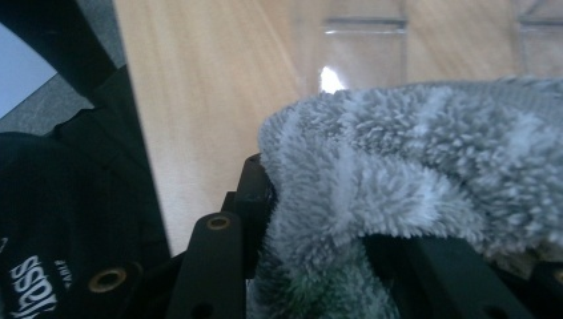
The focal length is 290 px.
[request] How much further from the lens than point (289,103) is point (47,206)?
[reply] Approximately 5.4 centimeters.
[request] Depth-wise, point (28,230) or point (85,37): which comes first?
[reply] Point (28,230).
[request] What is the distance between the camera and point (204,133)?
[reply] Approximately 15.1 centimeters.
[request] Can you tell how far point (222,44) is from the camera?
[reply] Approximately 16.7 centimeters.
